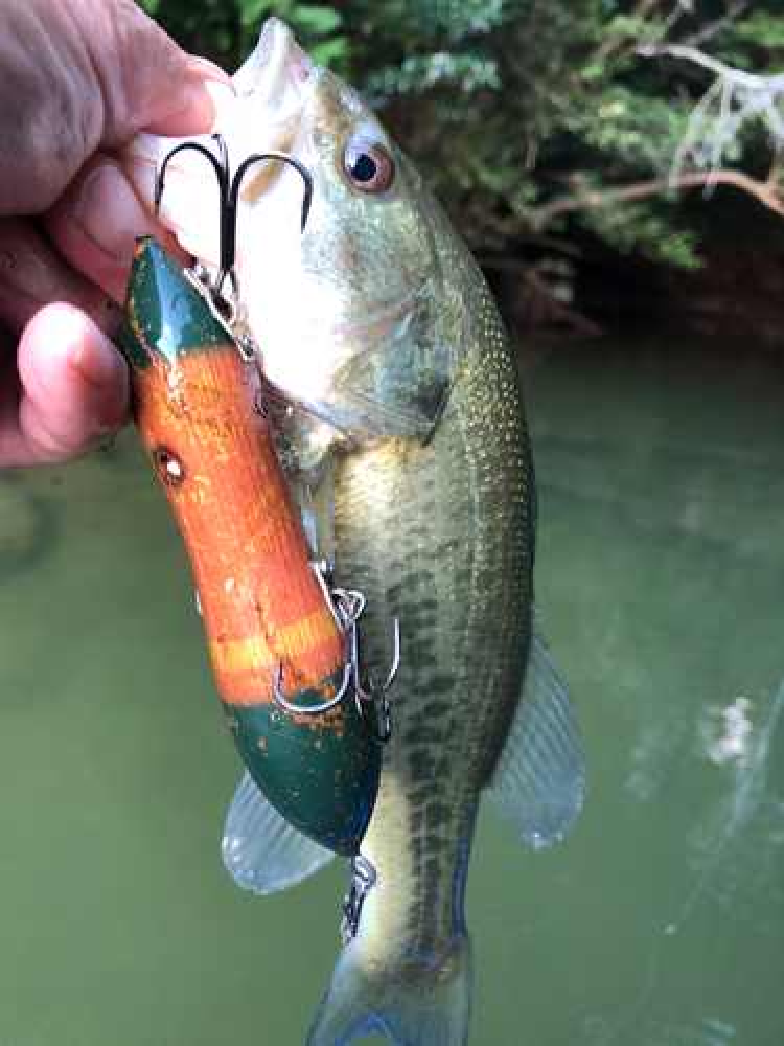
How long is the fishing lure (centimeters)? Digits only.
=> 15.0
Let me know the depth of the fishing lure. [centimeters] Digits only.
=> 19.9
